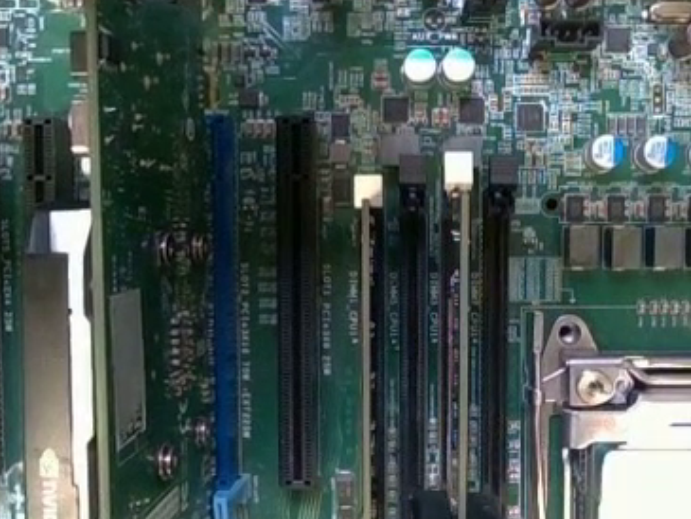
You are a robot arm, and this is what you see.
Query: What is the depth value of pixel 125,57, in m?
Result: ~0.130 m
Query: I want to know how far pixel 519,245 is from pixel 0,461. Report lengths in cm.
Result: ~14.3 cm
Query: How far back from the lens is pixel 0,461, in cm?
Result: ~19.4 cm
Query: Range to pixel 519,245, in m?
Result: ~0.184 m
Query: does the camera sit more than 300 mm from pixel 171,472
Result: no
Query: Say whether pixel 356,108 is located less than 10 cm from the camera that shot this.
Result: no
